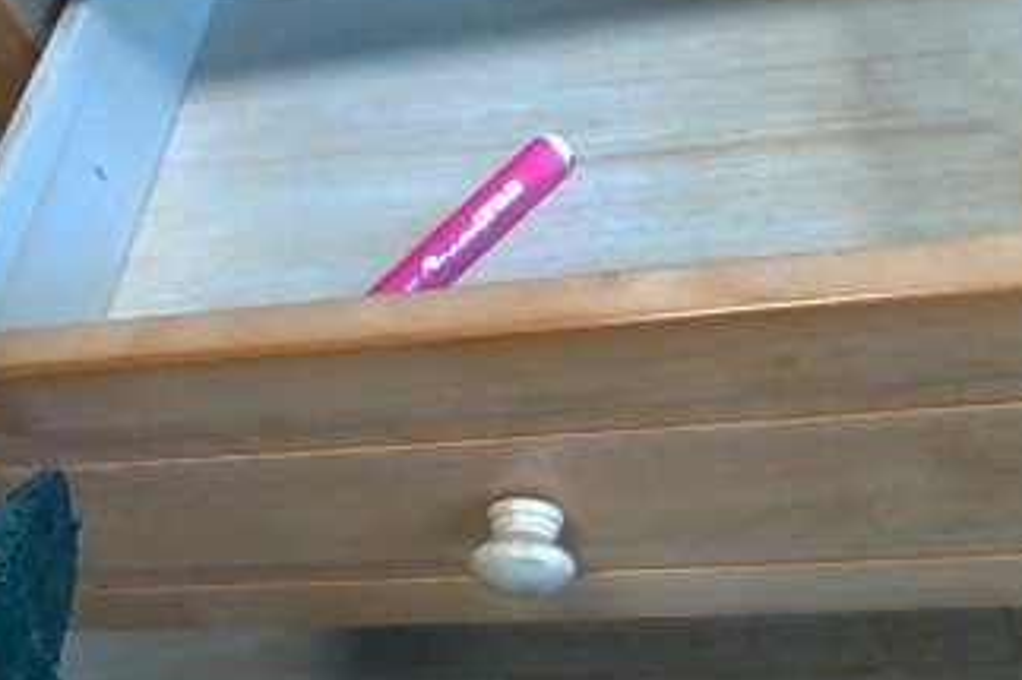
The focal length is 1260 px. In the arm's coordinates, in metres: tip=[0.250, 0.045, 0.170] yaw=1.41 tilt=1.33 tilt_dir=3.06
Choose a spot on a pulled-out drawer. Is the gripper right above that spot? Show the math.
Pulled-out drawer: at (590, 365)
Going straight down, the gripper lands: below the image
Error right in the image ≈ -0.018 m
Error up in the image ≈ 0.111 m
Image right, in the arm's axes = (cos(yaw), sin(yaw)) = (cos(1.41), sin(1.41)) = (0.160, 0.987)
Image up, in the arm's axes = (-sin(yaw), cos(yaw)) = (-0.987, 0.160)
Move = error right · image right + error up · image up = -0.018 · (0.160, 0.987) + 0.111 · (-0.987, 0.160) = (-0.112, 0.000) m
Goal = tip + move = (0.250, 0.045) + (-0.112, 0.000) = (0.138, 0.045) m
Distance to move = √((-0.112)² + 0.000²) = 0.112 m
Lined up (within 0.02 m)? 0.112 ≥ 0.02, so no
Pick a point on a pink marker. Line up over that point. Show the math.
Pink marker: at (469, 216)
Going straight down, the gripper lands: below the image
Error right in the image ≈ -0.067 m
Error up in the image ≈ 0.242 m
Image right, in the arm's axes = (cos(yaw), sin(yaw)) = (cos(1.41), sin(1.41)) = (0.160, 0.987)
Image up, in the arm's axes = (-sin(yaw), cos(yaw)) = (-0.987, 0.160)
Move = error right · image right + error up · image up = -0.067 · (0.160, 0.987) + 0.242 · (-0.987, 0.160) = (-0.250, -0.027) m
Goal = tip + move = (0.250, 0.045) + (-0.250, -0.027) = (0.000, 0.018) m
Distance to move = √((-0.250)² + (-0.027)²) = 0.251 m
Lined up before the move (within 0.02 m)? 0.251 ≥ 0.02, so no
